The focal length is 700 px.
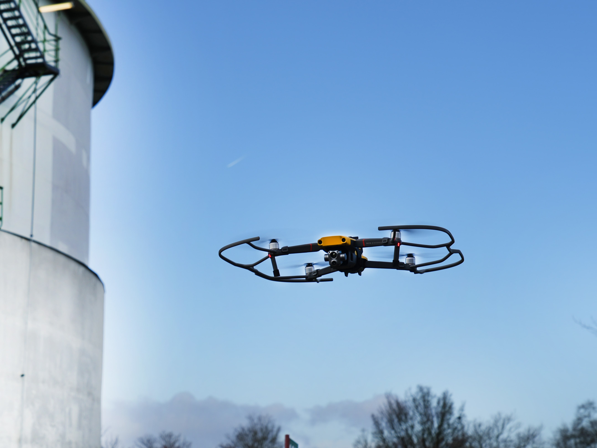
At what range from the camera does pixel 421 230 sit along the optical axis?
14.0 m

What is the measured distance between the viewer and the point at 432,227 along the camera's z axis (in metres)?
13.8

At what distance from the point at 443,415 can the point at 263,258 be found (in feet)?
173

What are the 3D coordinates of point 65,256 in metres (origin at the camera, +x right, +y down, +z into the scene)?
(-9.37, 1.32, 28.23)

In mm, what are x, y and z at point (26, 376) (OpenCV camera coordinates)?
(-9692, 5425, 24940)

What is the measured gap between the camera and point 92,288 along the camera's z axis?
3027 centimetres

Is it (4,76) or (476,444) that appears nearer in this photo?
(4,76)

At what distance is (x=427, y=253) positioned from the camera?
14852 millimetres

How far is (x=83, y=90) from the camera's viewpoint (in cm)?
3387

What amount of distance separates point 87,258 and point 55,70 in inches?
336

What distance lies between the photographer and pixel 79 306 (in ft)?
94.1

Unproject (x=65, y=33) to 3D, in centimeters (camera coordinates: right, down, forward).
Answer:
(-1068, -873, 3212)

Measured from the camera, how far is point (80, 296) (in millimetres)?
28838

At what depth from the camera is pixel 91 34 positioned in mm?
34368

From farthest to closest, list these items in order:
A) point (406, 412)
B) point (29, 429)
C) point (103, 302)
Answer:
point (406, 412) > point (103, 302) > point (29, 429)

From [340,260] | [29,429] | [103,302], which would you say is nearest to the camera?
[340,260]

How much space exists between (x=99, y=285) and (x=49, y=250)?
4452 mm

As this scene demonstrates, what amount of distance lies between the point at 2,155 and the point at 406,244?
59.2 feet

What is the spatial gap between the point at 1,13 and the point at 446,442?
50802 millimetres

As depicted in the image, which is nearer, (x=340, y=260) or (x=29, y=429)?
(x=340, y=260)

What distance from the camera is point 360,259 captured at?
568 inches

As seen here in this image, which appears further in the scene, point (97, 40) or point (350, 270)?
point (97, 40)

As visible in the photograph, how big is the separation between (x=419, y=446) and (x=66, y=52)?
152 feet
